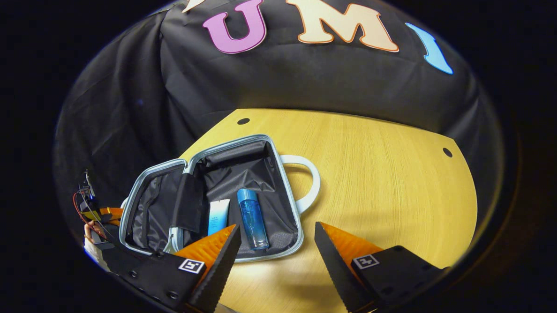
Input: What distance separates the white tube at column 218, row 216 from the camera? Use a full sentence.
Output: In camera coordinates, the white tube at column 218, row 216 has a depth of 10.6 inches.
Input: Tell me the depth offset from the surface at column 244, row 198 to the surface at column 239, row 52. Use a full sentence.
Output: Relative to the surface at column 244, row 198, the surface at column 239, row 52 is further back by 7.4 inches.
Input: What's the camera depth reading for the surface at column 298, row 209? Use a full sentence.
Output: From the viewpoint of this photo, the surface at column 298, row 209 is 9.0 inches away.
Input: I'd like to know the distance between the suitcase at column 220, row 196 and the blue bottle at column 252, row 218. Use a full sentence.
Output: The estimated distance from the blue bottle at column 252, row 218 to the suitcase at column 220, row 196 is 4.7 inches.
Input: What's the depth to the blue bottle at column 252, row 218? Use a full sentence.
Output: Along the camera's viewing axis, the blue bottle at column 252, row 218 is 9.7 inches out.
